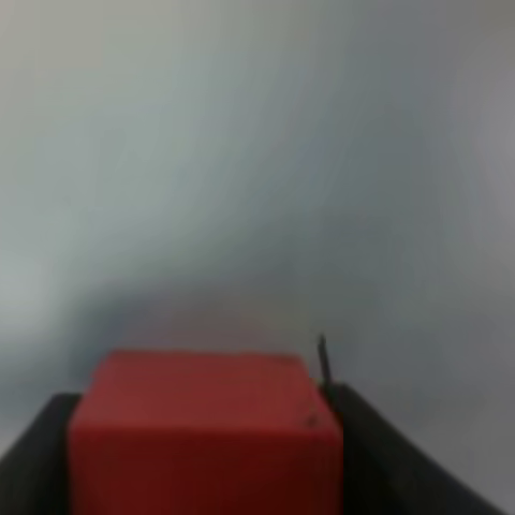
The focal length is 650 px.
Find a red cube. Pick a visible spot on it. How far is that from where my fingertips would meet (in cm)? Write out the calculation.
Where the fingertips would meet: at (187, 421), depth: about 12.0 cm
Red cube: at (179, 433), depth: about 9.2 cm
Ahead = object depth - fingertip depth = 9.2 - 12.0 = -2.8 cm
Right of the fingertips: about -0.2 cm
Down from the fingertips: about -0.5 cm
Distance = sqrt(ahead^2 + right^2 + down^2) = sqrt((-2.8)^2 + (-0.2)^2 + (-0.5)^2) = 2.9 cm
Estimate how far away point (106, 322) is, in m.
0.132
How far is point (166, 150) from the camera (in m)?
0.128
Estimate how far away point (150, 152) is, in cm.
12.9
